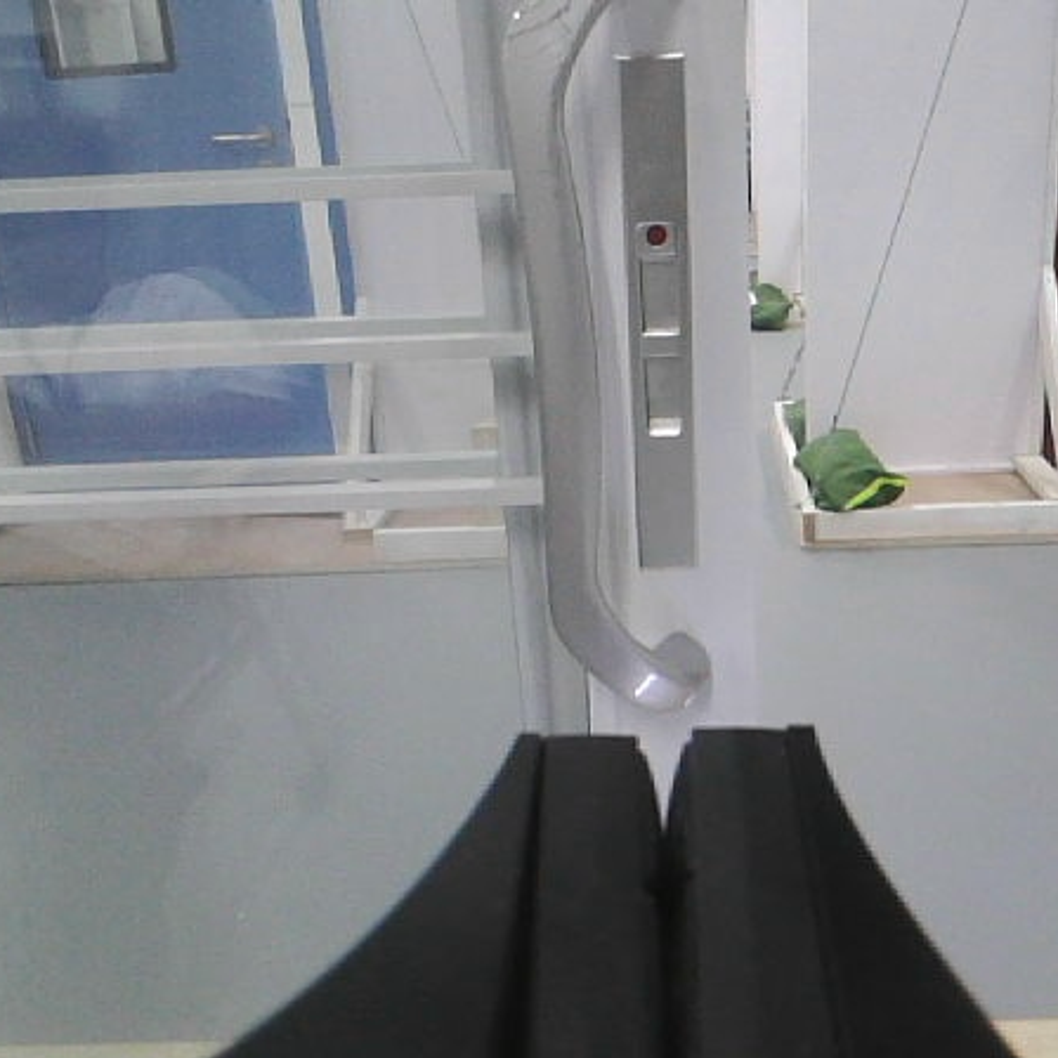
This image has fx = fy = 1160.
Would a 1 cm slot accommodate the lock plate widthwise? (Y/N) N
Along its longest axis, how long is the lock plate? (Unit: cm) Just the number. 21.4
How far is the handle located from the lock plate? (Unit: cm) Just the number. 6.8
